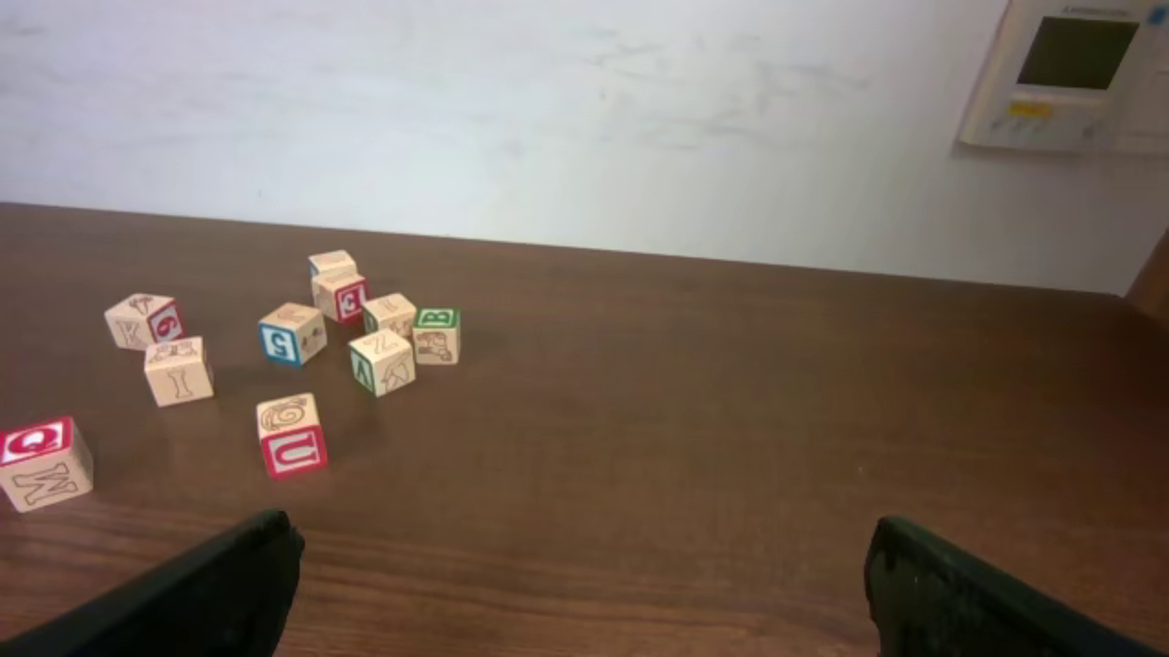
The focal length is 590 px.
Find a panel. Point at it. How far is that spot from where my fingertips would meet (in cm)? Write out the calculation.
Where the fingertips would meet: at (578, 544), depth ~ 9.5 cm
Panel: at (1069, 75), depth ~ 51.3 cm
Forward = object depth - fingertip depth = 51.3 - 9.5 = 41.8 cm
Right of the fingertips ~ 42.9 cm
Down from the fingertips ~ -25.5 cm
Total distance = sqrt(forward**2 + right**2 + down**2) = sqrt(41.8**2 + 42.9**2 + (-25.5)**2) = 65.1 cm
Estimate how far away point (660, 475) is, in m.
0.350
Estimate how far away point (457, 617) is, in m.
0.263
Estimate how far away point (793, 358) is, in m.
0.472
